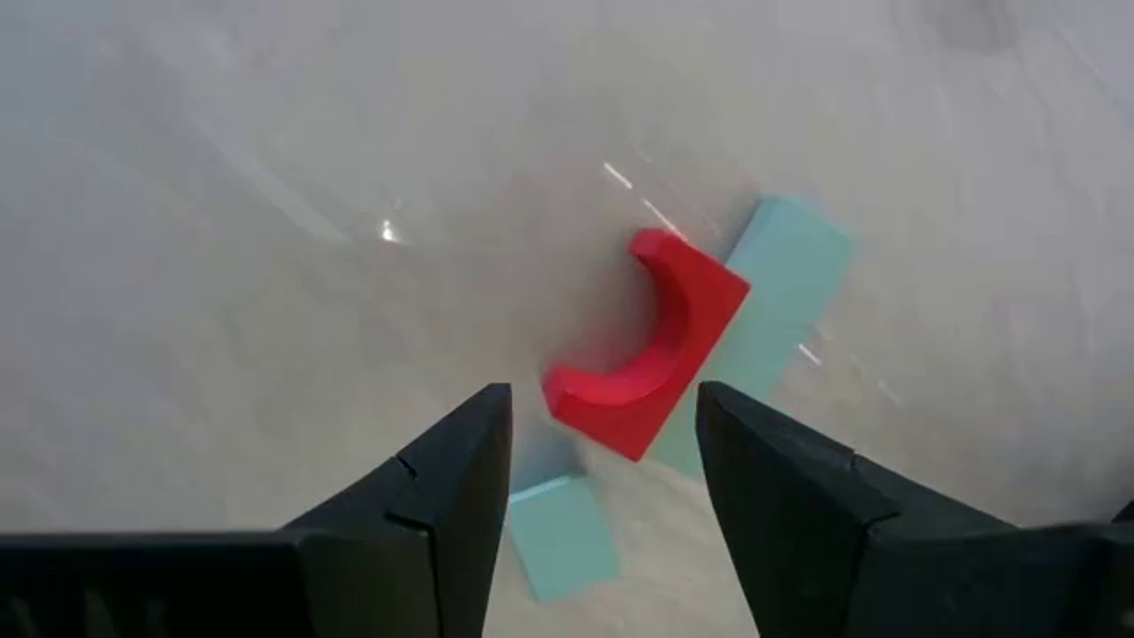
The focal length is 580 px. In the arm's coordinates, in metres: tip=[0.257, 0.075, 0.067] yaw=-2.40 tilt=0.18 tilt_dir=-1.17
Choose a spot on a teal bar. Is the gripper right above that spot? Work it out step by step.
Teal bar: pixel (782, 263)
Going straight down, the gripper lands at: (580, 324)
Gap right in the image ≈ 0.065 m
Gap up in the image ≈ 0.021 m
Image right, in the arm's axes = (cos(yaw), sin(yaw)) = (cos(-2.40), sin(-2.40)) = (-0.737, -0.675)
Image up, in the arm's axes = (-sin(yaw), cos(yaw)) = (0.675, -0.737)
Move = gap right * image right + gap up * image up = 0.065 * (-0.737, -0.675) + 0.021 * (0.675, -0.737) = (-0.034, -0.059) m
Target = tip + move = (0.257, 0.075) + (-0.034, -0.059) = (0.223, 0.016) m
Length of the move = sqrt((-0.034)^2 + (-0.059)^2) = 0.068 m
Lined up (within 0.02 m)? 0.068 >= 0.02, so no
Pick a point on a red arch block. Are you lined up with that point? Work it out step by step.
Red arch block: pixel (652, 351)
Going straight down, the gripper lands at: (580, 324)
Gap right in the image ≈ 0.023 m
Gap up in the image ≈ -0.007 m
Image right, in the arm's axes = (cos(yaw), sin(yaw)) = (cos(-2.40), sin(-2.40)) = (-0.737, -0.675)
Image up, in the arm's axes = (-sin(yaw), cos(yaw)) = (0.675, -0.737)
Move = gap right * image right + gap up * image up = 0.023 * (-0.737, -0.675) + (-0.007) * (0.675, -0.737) = (-0.022, -0.010) m
Target = tip + move = (0.257, 0.075) + (-0.022, -0.010) = (0.235, 0.065) m
Length of the move = sqrt((-0.022)^2 + (-0.010)^2) = 0.024 m
Lined up (within 0.02 m)? 0.024 >= 0.02, so no
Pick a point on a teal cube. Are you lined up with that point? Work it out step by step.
Teal cube: pixel (559, 536)
Going straight down, the gripper lands at: (580, 324)
Gap right in the image ≈ -0.008 m
Gap up in the image ≈ -0.066 m
Image right, in the arm's axes = (cos(yaw), sin(yaw)) = (cos(-2.40), sin(-2.40)) = (-0.737, -0.675)
Image up, in the arm's axes = (-sin(yaw), cos(yaw)) = (0.675, -0.737)
Move = gap right * image right + gap up * image up = -0.008 * (-0.737, -0.675) + (-0.066) * (0.675, -0.737) = (-0.039, 0.054) m
Target = tip + move = (0.257, 0.075) + (-0.039, 0.054) = (0.218, 0.129) m
Length of the move = sqrt((-0.039)^2 + 0.054^2) = 0.067 m
Lined up (within 0.02 m)? 0.067 >= 0.02, so no
